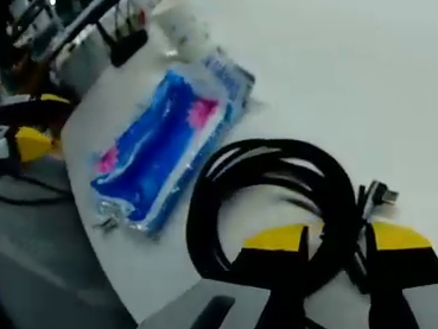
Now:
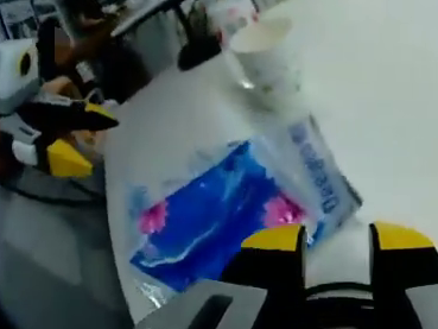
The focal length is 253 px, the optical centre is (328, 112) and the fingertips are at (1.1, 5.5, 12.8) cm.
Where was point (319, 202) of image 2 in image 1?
[227, 93]
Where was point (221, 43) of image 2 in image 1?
[145, 23]
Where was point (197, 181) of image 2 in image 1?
[138, 120]
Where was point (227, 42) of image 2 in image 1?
[149, 16]
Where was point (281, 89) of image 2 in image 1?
[194, 39]
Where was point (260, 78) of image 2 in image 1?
[176, 33]
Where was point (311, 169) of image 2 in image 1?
[220, 76]
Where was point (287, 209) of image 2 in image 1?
[205, 107]
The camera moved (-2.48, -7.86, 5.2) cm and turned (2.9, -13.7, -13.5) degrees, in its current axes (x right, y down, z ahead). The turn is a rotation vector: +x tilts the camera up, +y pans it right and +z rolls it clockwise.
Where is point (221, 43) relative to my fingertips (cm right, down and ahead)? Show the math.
Match in image 1: (145, 23)
Lens distortion: too large to triangulate
Estimated depth ≈ 26.1 cm
Right of the camera ≈ -12.2 cm
Down from the camera ≈ -7.8 cm
From the fingertips = (right, down, depth) - fingertips = (-12.2, -7.8, 26.1) - (1.1, 5.5, 12.8) = (-13.3, -13.3, 13.3) cm
Between the fingers? no
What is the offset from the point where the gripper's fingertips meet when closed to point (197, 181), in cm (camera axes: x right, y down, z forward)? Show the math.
Match in image 1: (138, 120)
Lens distortion: too large to triangulate
Estimated depth ≈ 17.5 cm
Right of the camera ≈ -10.4 cm
Down from the camera ≈ 5.4 cm
From the fingertips = (right, down, depth) - fingertips = (-10.4, 5.4, 17.5) - (1.1, 5.5, 12.8) = (-11.5, -0.1, 4.7) cm
Between the fingers? no
